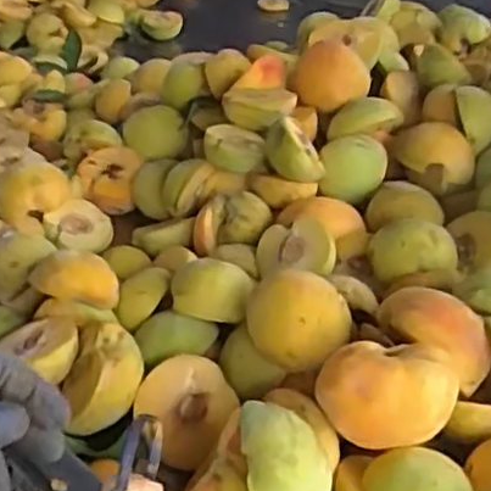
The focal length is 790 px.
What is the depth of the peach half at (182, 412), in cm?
53.0
